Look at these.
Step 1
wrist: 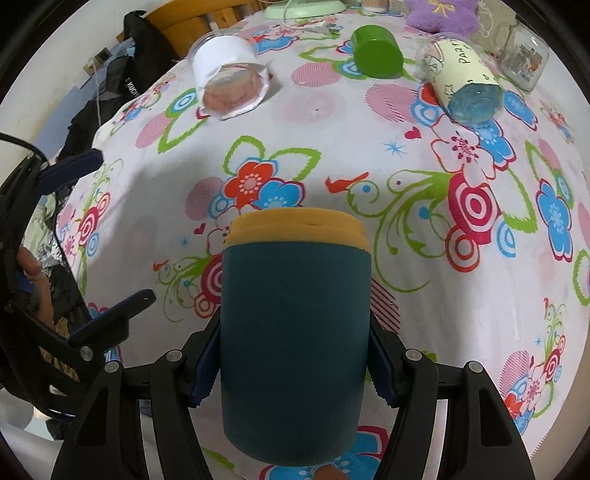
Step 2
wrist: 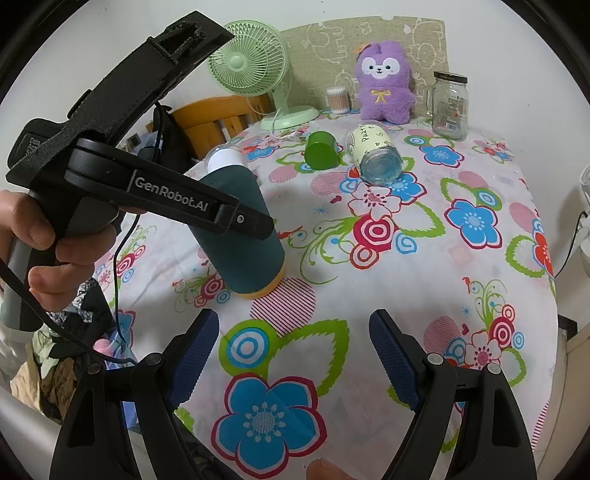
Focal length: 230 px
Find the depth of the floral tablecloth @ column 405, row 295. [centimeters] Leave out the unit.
17.2
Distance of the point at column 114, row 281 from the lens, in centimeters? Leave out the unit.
28.5
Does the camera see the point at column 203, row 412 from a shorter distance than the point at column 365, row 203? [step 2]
Yes
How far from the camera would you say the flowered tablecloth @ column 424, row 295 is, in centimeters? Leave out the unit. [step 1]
11.5
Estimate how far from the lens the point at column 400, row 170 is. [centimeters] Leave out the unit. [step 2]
26.0
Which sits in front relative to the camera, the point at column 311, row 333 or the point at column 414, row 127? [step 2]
point at column 311, row 333
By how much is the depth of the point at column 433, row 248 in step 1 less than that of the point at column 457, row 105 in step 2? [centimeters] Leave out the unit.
15.2
